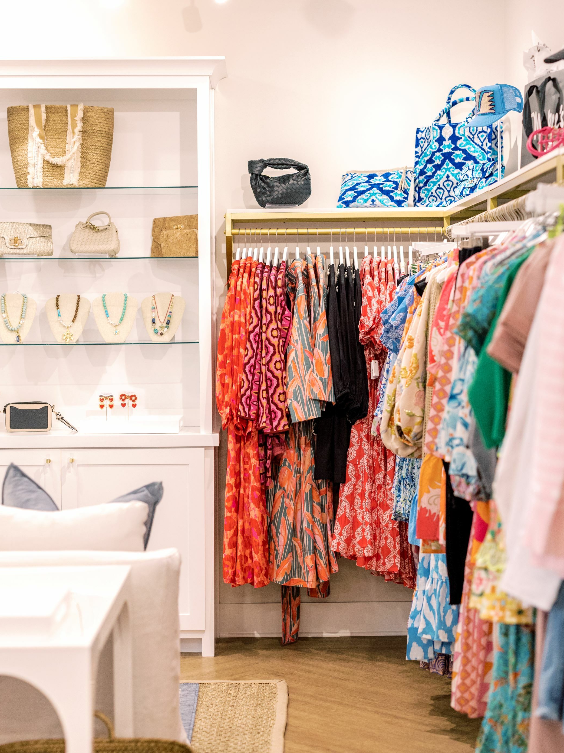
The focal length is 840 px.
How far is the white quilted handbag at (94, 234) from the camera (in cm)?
376.4
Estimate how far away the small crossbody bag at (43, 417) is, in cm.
360.0
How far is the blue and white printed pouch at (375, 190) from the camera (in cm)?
371.9
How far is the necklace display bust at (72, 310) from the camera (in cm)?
378.1
